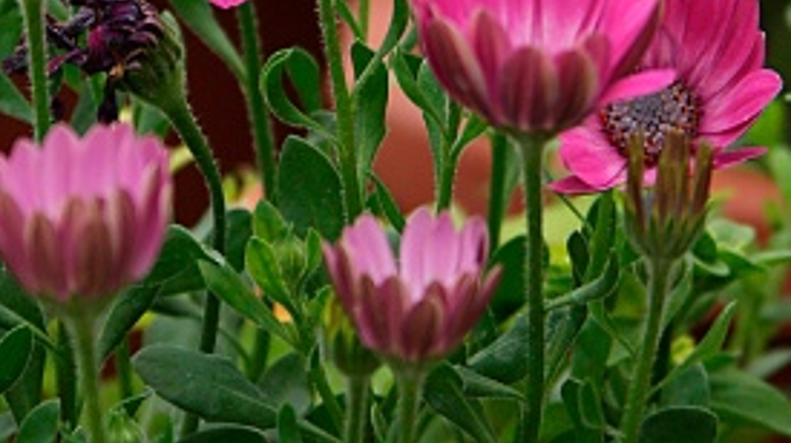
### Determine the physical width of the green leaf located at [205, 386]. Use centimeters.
0.9cm.

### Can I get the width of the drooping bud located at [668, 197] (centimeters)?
1.2cm.

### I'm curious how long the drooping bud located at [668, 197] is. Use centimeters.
1.8cm.

